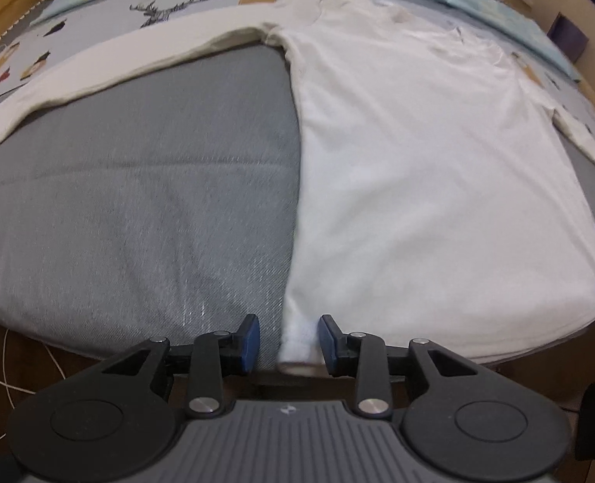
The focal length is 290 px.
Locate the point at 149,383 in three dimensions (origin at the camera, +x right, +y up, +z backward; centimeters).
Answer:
(-3.9, -3.7, -6.2)

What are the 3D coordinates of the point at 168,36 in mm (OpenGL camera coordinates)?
(-178, 291, -299)

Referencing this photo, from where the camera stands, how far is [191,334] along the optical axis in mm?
172

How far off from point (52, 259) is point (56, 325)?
5.6 cm

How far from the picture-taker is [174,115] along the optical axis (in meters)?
0.240

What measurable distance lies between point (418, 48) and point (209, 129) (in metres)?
0.320

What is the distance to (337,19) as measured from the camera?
1.063ft

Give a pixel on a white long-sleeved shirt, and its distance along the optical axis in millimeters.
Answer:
(422,178), 235 millimeters

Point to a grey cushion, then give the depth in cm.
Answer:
(143,209), 20.1 cm

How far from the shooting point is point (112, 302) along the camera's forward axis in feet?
0.565

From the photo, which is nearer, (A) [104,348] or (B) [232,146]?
(A) [104,348]

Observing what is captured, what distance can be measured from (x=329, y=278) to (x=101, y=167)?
0.220 metres

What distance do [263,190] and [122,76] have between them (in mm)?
249

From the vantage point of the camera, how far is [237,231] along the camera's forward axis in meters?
0.202

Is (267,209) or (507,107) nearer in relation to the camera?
(267,209)

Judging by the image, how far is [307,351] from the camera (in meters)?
0.163

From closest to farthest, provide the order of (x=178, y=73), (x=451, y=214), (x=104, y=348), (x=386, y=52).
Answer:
(x=104, y=348) → (x=451, y=214) → (x=178, y=73) → (x=386, y=52)

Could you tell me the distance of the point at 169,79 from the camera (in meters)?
0.260

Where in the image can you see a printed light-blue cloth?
[47, 43]

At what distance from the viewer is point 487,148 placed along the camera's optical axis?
0.266 metres
